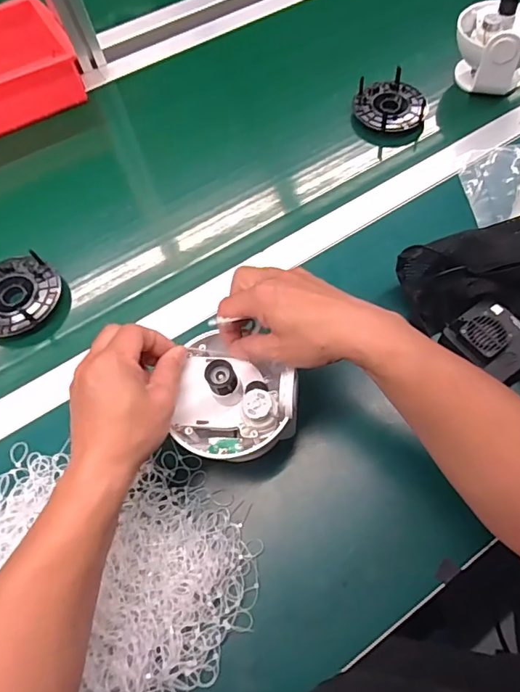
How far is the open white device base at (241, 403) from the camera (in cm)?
40.9
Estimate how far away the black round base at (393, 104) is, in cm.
66.5
